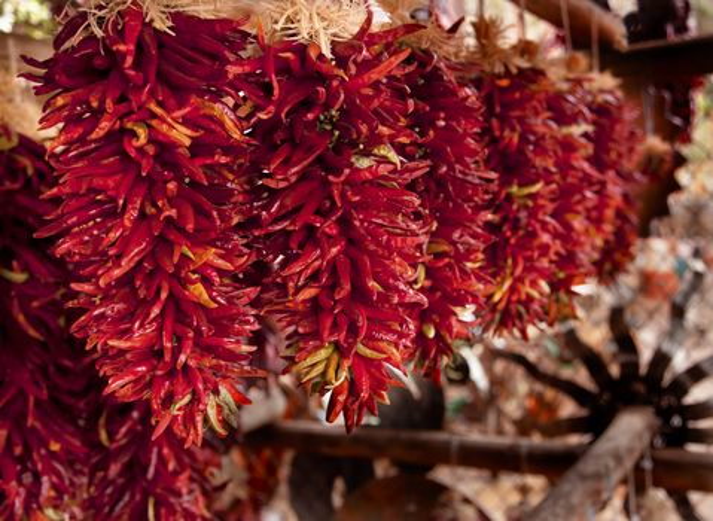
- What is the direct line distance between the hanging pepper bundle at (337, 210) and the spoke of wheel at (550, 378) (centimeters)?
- It's about 205.3 cm.
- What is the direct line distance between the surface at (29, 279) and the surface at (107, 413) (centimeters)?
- It's about 30.6 cm.
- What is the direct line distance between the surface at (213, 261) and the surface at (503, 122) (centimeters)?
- It's about 71.3 cm.
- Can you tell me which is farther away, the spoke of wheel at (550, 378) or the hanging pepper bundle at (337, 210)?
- The spoke of wheel, I'd say.
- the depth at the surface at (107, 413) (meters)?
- Around 2.302 m.
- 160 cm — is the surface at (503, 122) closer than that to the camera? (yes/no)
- no
